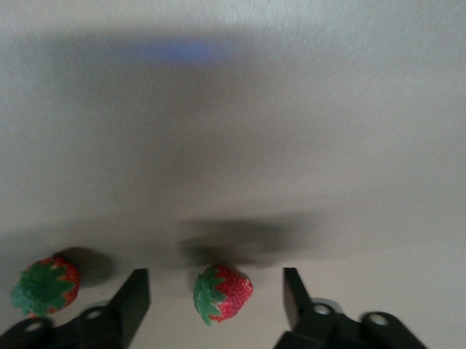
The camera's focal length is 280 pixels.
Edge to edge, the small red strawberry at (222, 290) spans 3.0 cm.
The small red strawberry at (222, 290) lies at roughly 16.3 cm from the camera.
